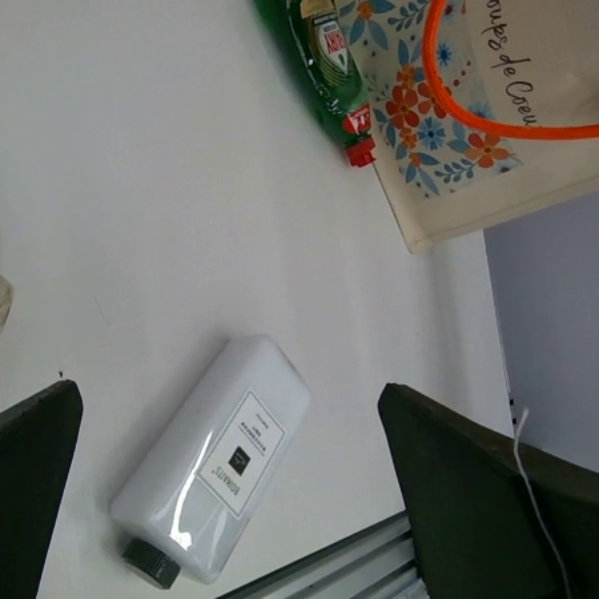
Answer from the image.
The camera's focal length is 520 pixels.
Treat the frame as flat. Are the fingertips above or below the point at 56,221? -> In the frame, the fingertips are below the point at 56,221.
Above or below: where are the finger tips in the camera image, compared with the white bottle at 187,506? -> In the camera image, the finger tips are above the white bottle at 187,506.
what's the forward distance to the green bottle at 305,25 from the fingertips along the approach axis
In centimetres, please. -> Estimated 44.0 cm.
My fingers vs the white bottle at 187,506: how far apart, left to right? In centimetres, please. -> Maybe 3.1 cm to the left.
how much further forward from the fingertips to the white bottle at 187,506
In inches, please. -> That'd be 1.5 in.
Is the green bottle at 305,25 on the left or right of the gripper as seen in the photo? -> Confirmed: right.
